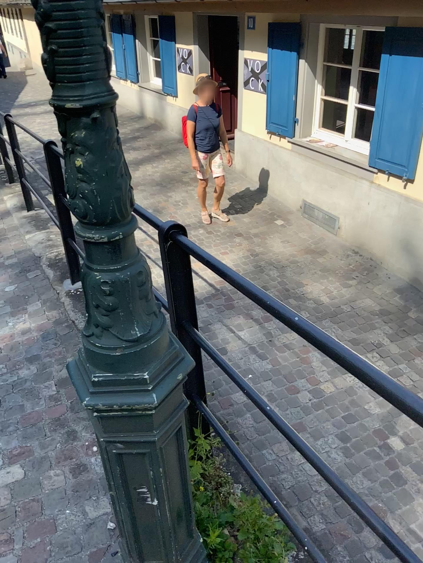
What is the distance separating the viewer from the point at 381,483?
116 inches

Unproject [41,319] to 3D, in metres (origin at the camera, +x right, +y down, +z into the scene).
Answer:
(-1.06, 0.24, 2.93)

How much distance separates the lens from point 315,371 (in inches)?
149

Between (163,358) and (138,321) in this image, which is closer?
(138,321)

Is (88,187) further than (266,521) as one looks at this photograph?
No

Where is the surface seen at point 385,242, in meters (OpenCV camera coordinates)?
(1.79, -0.39, 4.84)

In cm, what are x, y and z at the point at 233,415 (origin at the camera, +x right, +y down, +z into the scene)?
(15, 100, 343)

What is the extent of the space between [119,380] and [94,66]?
0.56m

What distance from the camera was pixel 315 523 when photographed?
8.87 feet

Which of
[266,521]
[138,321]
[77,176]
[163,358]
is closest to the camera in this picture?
[77,176]

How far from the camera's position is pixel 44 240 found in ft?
13.6

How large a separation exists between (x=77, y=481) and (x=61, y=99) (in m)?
1.54

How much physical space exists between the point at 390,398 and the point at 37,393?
6.35 feet

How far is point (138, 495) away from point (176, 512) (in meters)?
0.14

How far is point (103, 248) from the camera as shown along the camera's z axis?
82 centimetres

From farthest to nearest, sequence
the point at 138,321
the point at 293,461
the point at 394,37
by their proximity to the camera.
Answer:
the point at 394,37 → the point at 293,461 → the point at 138,321

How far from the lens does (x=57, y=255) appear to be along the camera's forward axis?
3840 millimetres

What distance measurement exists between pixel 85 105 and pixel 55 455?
1.64 m

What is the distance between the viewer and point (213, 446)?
5.62 ft

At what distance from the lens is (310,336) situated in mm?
865

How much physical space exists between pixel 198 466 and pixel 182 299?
63cm

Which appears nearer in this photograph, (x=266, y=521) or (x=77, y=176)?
(x=77, y=176)

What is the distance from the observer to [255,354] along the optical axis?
12.8 feet
